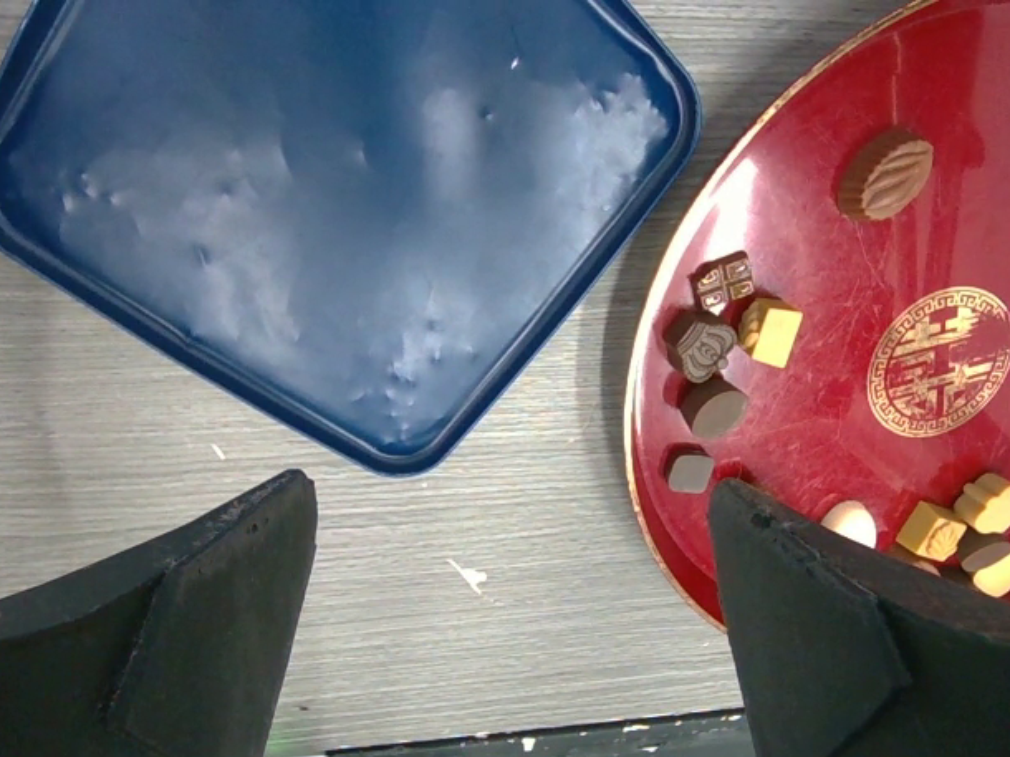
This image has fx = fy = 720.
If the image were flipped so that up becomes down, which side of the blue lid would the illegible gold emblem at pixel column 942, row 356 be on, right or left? right
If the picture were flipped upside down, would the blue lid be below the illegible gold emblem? yes
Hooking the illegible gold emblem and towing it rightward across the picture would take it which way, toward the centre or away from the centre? away from the centre
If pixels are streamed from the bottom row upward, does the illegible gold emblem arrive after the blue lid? no
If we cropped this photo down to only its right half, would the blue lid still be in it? no
